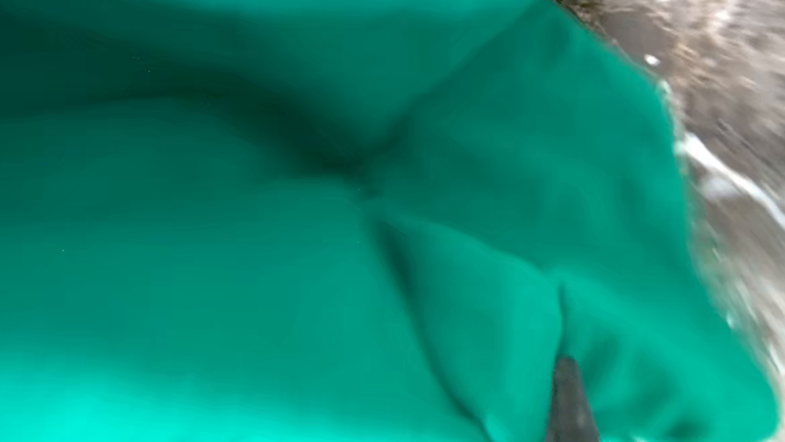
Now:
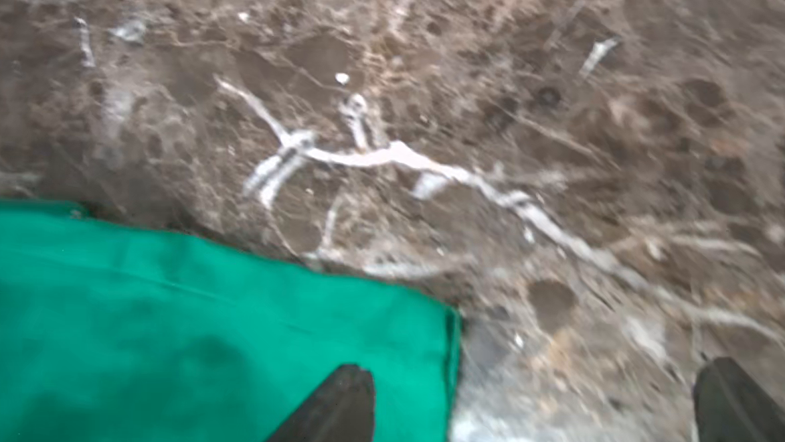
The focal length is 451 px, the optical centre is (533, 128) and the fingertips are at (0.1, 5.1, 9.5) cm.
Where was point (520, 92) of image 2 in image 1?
out of view
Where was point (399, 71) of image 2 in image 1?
[709, 72]
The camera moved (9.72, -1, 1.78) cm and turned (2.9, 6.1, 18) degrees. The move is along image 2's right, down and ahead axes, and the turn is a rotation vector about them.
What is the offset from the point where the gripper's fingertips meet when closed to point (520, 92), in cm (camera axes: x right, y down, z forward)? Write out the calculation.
Match in image 1: out of view, so can't triangulate
Estimated depth ≈ 16.9 cm
Right of the camera = (x − centre x) × depth ÷ focal length = (520 − 533) × 16.9 ÷ 451 = -0.5 cm
Down from the camera = (y − centre y) × depth ÷ focal length = (92 − 128) × 16.9 ÷ 451 = -1.3 cm
Offset = (right, down, depth) − fingertips = (-0.5, -1.3, 16.9) − (0.1, 5.1, 9.5) = (-0.6, -6.4, 7.4) cm
Would the fingertips close on that exact spot? no
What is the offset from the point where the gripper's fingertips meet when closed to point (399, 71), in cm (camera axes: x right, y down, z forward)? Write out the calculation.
Match in image 1: (709, 72)
Lens distortion: small
With the camera's turn undone = (709, 72) rotated by (-2.9, -6.1, -18) degrees = (634, 54)
Shift in x = 634 − 399 = 235 px
Pixels from centre = 634 − 533 = 101 px
Depth = (focal length × move right − pixels from centre × move ahead) ÷ shift = (451 × 9.72 − 101 × 1.78) ÷ 235 = (4383.72 − 179.78) ÷ 235 = 4203.94 ÷ 235 = 17.9 cm
Right of the camera ≈ -5.3 cm
Down from the camera ≈ -2.1 cm
Offset = (right, down, depth) − fingertips = (-5.3, -2.1, 17.9) − (0.1, 5.1, 9.5) = (-5.4, -7.2, 8.4) cm
Would the fingertips close on that exact spot? no
